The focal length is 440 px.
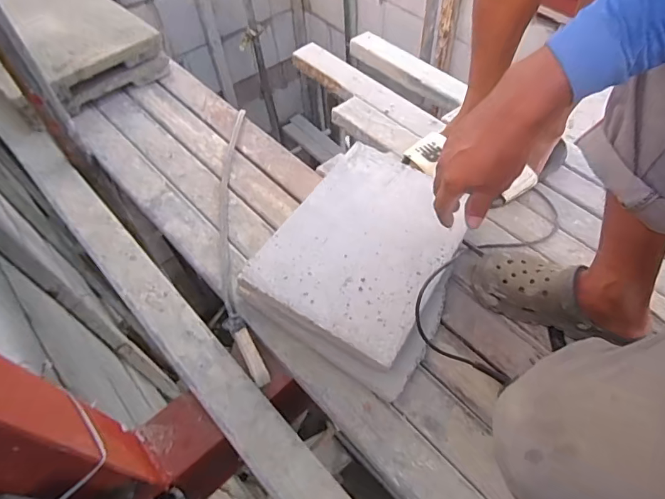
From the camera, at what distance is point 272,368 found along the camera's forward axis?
0.752 m

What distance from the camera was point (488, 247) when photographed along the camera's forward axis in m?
0.813

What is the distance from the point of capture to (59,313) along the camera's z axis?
1367 millimetres

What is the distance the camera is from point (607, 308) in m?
0.624

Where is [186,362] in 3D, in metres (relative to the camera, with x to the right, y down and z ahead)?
(-0.231, 0.180, 0.723)

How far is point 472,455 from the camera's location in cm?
61.2

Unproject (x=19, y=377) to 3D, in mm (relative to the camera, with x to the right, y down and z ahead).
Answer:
(-299, 123, 451)

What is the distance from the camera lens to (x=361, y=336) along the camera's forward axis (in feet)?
2.053

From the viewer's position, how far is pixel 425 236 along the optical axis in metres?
0.716

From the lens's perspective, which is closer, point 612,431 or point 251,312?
point 612,431

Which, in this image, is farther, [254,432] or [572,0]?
[572,0]

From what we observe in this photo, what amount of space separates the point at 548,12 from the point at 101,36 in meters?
1.693

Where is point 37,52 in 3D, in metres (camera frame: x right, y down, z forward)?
(-0.673, -0.452, 1.072)

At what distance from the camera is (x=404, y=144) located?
98.3 centimetres

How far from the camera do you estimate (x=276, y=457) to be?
629 mm

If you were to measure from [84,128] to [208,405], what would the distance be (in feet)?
2.457

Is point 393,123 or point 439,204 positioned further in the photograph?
point 393,123

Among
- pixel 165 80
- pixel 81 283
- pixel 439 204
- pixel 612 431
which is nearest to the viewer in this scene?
pixel 612 431

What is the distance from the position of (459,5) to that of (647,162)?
1982 millimetres

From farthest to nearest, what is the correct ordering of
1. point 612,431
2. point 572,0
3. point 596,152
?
point 572,0
point 596,152
point 612,431

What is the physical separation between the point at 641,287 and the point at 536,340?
0.179m

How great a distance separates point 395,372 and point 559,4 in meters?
1.772

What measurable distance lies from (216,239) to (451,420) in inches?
20.65
